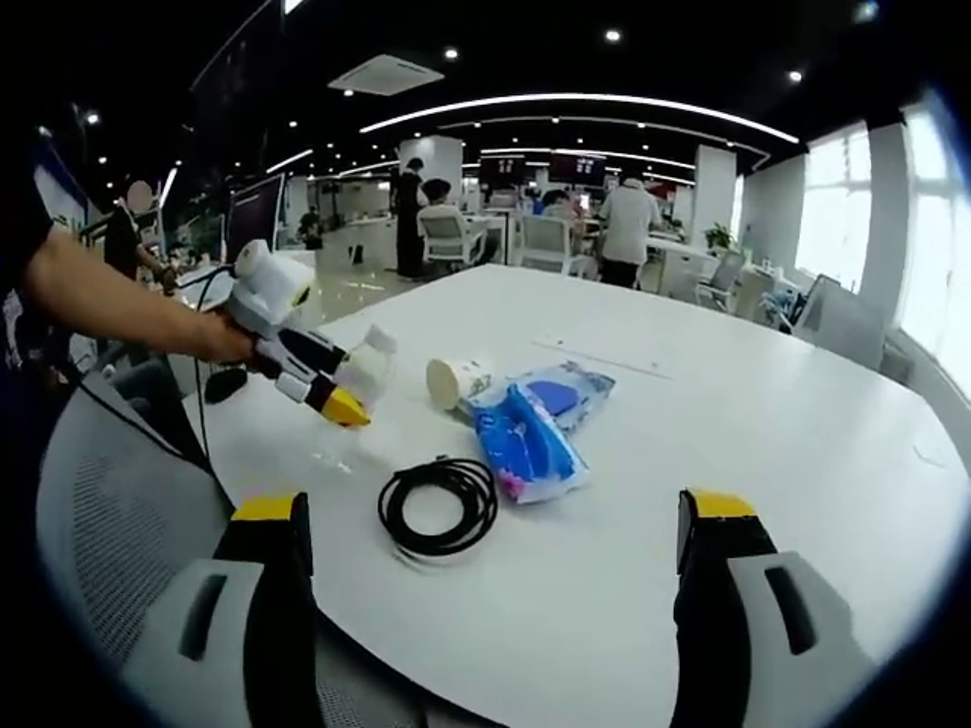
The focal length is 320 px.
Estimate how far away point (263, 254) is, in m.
0.215
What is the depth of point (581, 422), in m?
0.420
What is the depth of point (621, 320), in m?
0.783
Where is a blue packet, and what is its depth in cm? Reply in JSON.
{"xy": [528, 433], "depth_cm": 34.5}
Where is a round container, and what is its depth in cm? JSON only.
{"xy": [458, 381], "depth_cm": 41.0}
